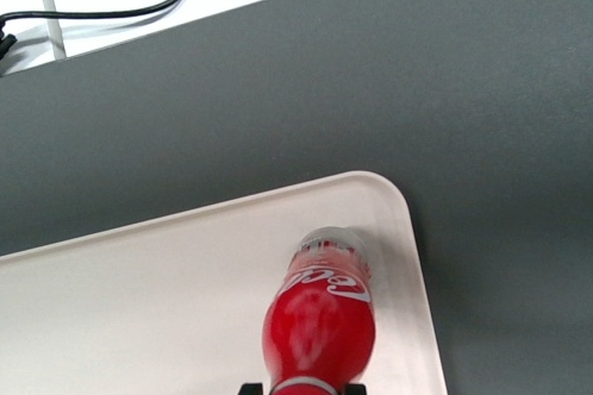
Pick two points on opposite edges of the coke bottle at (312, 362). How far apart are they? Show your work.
Real span ≈ 4.1 cm
Edge pixels: (264, 361), (366, 365)
Apparent span = √((366 - 264)² + (365 - 361)²) = 102 px
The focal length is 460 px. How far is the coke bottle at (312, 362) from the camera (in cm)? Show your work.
Depth = focal length · real span / apparent span = 460 · 4.1 / 102 = 18.5 cm
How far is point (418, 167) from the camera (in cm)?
31.3
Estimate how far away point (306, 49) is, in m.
0.319
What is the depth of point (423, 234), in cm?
31.4
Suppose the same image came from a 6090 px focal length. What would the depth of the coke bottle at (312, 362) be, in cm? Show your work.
Depth = focal length · real span / apparent span = 6090 · 4.1 / 102 = 244.8 cm
